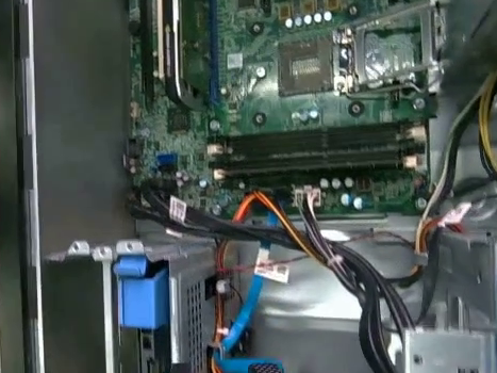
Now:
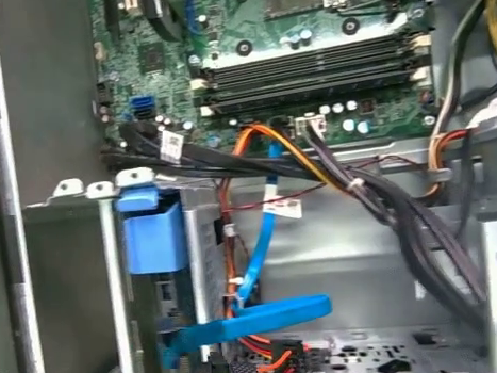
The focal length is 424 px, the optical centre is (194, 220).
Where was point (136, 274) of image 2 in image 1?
[124, 326]
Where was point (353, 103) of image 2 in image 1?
[350, 181]
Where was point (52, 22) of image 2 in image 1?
[92, 93]
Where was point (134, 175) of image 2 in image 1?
[129, 246]
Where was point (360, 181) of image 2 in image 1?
[339, 258]
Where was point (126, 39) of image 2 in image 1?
[158, 101]
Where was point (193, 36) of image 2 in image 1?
[215, 104]
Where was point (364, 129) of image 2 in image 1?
[359, 205]
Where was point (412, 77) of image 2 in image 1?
[405, 164]
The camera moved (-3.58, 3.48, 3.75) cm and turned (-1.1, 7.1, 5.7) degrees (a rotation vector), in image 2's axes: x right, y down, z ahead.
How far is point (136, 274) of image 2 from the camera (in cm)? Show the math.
Same point in image 1: (124, 326)
Lens distortion: small
Corrected for the turn = (124, 326) rotated by (1.1, -7.1, -5.7) degrees = (80, 329)
Shift in x = 80 − 136 = -56 px
Pixels from centre = 80 − 194 = -114 px
Depth = (focal length × move right − pixels from centre × move ahead) ÷ shift = (424 × (-3.58) − (-114) × 3.75) ÷ (-56) = (-1517.92 − (-427.5)) ÷ (-56) = -1090.42 ÷ (-56) = 19.5 cm
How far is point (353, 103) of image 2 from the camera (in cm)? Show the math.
Same point in image 1: (350, 181)
Lens distortion: small
Corrected for the turn = (350, 181) rotated by (1.1, -7.1, -5.7) degrees = (288, 162)
Shift in x = 288 − 353 = -65 px
Pixels from centre = 288 − 194 = 94 px
Depth = (focal length × move right − pixels from centre × move ahead) ÷ shift = (424 × (-3.58) − 94 × 3.75) ÷ (-65) = (-1517.92 − 352.5) ÷ (-65) = -1870.42 ÷ (-65) = 28.8 cm
